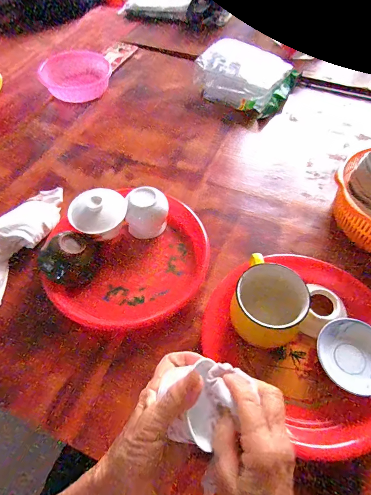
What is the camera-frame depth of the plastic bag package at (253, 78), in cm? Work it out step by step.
Edge pixels: (195, 59), (289, 95)
Actual size parallel to the image plane ~ 24.5 cm
Apparent size = sqrt((289 - 195)**2 + (95 - 59)**2) = 101 px
Focal length ~ 310 px
Distance = focal length * actual size / apparent size = 310 * 24.5 / 101 = 75.2 cm
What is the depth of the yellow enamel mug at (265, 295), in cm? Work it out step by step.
Edge pixels: (288, 268), (249, 344)
Actual size parallel to the image plane ~ 11.5 cm
Apparent size = sqrt((288 - 249)**2 + (344 - 268)**2) = 85 px
Distance = focal length * actual size / apparent size = 310 * 11.5 / 85 = 41.9 cm
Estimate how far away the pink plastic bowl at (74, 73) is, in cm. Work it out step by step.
Edge pixels: (37, 74), (111, 74)
Actual size parallel to the image plane ~ 18.7 cm
Apparent size = 111 - 37 = 74 px
Distance = focal length * actual size / apparent size = 310 * 18.7 / 74 = 78.3 cm
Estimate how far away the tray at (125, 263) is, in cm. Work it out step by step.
Edge pixels: (62, 313), (203, 225)
Actual size parallel to the image plane ~ 26.7 cm
Apparent size = sqrt((203 - 62)**2 + (313 - 225)**2) = 166 px
Distance = focal length * actual size / apparent size = 310 * 26.7 / 166 = 49.9 cm
